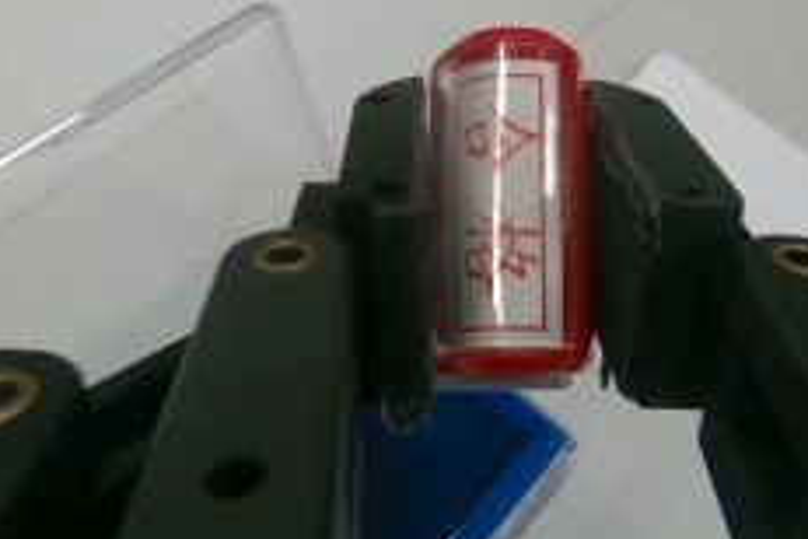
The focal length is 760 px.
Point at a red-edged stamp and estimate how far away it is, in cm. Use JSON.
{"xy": [505, 208], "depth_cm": 10.3}
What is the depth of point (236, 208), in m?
0.254
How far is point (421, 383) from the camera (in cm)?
9.1
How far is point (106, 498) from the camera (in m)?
0.066
